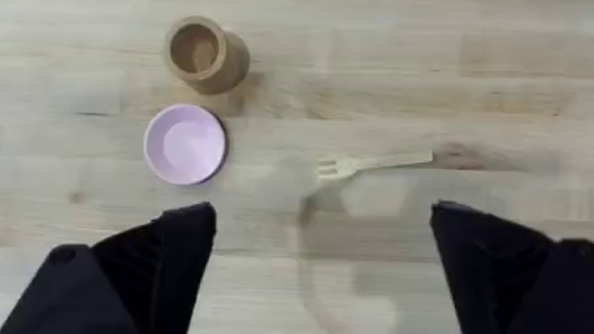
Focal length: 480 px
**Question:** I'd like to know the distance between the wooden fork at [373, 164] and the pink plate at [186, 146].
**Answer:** 0.185 m

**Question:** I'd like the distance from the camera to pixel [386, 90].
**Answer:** 0.466 m

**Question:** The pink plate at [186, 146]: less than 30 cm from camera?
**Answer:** no

